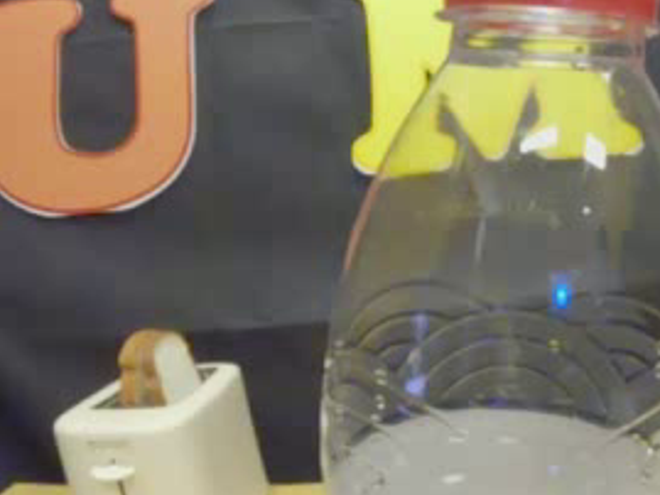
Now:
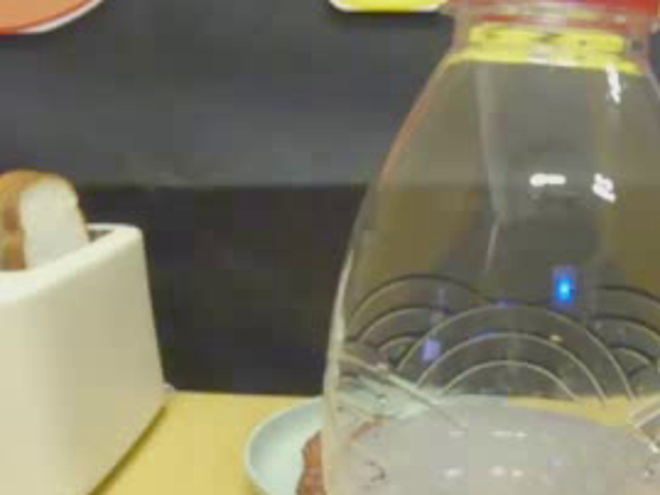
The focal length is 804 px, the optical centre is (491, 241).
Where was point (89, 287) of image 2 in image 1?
[215, 414]
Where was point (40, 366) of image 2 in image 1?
[194, 474]
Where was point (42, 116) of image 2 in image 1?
[136, 279]
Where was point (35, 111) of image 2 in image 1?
[129, 275]
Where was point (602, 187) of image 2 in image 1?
moved
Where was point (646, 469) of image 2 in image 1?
moved
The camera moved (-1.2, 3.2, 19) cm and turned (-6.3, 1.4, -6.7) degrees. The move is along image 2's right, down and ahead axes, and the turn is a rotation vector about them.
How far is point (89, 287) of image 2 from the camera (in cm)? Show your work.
Match in image 1: (215, 414)
Lens distortion: too large to triangulate
Estimated depth ≈ 45.6 cm
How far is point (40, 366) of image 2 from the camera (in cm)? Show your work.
Match in image 1: (194, 474)
Lens distortion: too large to triangulate
Estimated depth ≈ 39.4 cm
